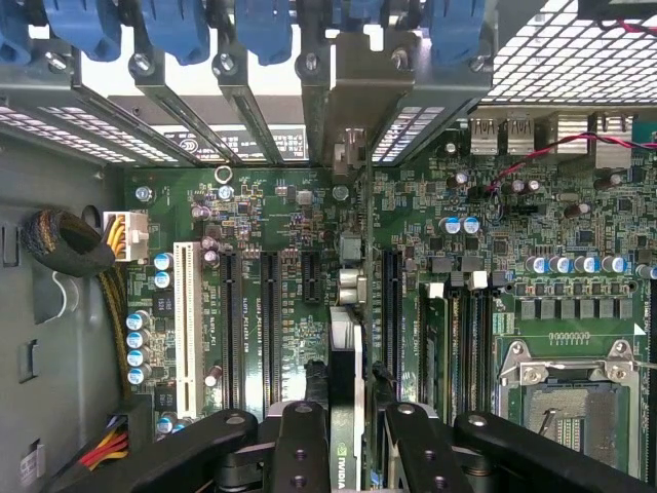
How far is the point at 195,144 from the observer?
0.533 feet

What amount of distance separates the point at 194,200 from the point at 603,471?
189 millimetres

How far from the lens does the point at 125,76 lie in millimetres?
99

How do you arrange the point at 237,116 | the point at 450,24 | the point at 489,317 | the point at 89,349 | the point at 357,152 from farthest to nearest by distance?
1. the point at 489,317
2. the point at 89,349
3. the point at 357,152
4. the point at 237,116
5. the point at 450,24

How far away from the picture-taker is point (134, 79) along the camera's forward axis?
3.89 inches

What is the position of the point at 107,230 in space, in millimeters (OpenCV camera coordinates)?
(-97, -9, 177)

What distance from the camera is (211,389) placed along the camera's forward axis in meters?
0.21

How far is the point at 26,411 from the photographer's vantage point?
147 mm

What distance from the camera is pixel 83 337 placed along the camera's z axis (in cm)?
18.1

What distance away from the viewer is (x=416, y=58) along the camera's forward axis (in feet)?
0.32

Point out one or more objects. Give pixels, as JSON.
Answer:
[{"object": "gpu", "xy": [347, 411]}]

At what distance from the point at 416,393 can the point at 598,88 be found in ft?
0.52

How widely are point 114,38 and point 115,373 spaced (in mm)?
169

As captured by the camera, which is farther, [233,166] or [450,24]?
[233,166]

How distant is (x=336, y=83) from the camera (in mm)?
100

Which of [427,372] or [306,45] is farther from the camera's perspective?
[427,372]

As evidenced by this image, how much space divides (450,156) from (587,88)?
6.5 centimetres

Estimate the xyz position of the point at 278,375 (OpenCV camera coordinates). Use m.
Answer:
(-0.025, 0.064, 0.208)
